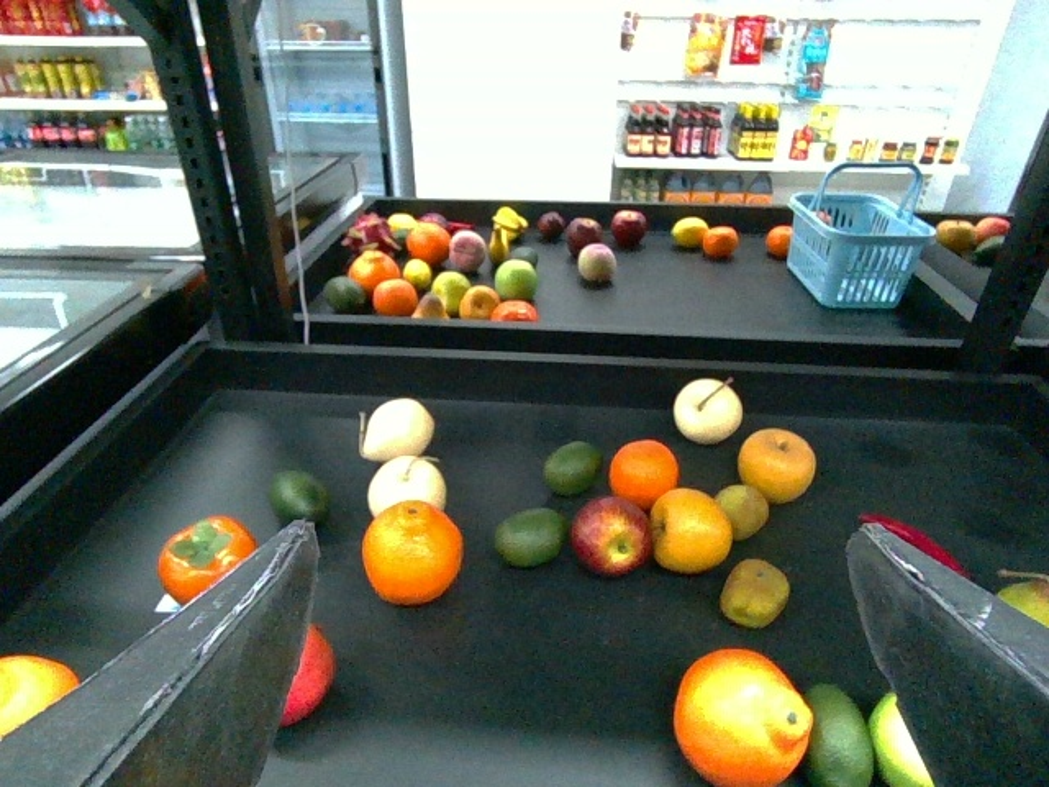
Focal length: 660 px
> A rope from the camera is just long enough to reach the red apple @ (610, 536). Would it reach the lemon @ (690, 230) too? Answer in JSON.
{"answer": "no"}
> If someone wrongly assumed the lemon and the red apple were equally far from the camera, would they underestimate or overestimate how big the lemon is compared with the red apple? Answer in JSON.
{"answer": "underestimate"}
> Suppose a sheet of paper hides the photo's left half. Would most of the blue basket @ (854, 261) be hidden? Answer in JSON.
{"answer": "no"}
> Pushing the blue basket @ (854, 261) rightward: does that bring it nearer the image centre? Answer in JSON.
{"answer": "no"}
